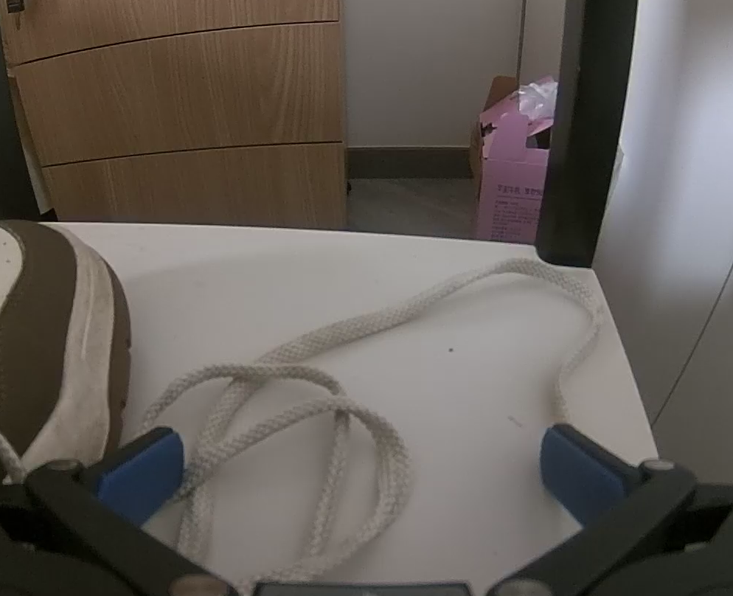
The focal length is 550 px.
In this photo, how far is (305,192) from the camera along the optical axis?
2.172ft

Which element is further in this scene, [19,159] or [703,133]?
[703,133]

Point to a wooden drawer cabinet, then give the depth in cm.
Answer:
(183, 69), 55.3 cm

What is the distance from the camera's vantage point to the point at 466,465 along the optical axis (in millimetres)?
156

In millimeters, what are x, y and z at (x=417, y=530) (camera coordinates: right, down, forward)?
(14, 63, 140)

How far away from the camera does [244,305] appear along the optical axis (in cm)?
21.4

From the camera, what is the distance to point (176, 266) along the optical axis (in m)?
0.23

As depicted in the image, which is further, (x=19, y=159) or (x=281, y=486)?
(x=19, y=159)

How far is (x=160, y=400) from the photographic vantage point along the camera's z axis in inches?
6.41

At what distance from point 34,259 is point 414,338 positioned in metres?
0.14

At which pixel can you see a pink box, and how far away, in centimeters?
[511, 172], 67.1 centimeters

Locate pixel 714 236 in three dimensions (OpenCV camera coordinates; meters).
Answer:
(0.304, -0.054, 0.411)

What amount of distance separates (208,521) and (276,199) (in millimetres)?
563

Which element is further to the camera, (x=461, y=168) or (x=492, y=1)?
(x=461, y=168)

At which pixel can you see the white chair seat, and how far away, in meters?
(448, 298), 0.214 meters

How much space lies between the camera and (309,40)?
1.774 feet

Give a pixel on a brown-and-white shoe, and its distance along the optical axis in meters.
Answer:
[6, 327], 0.130 meters

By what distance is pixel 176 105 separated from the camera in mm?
581

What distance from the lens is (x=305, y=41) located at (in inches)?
21.34

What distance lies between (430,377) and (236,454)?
0.07 metres

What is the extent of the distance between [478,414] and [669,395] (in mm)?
424
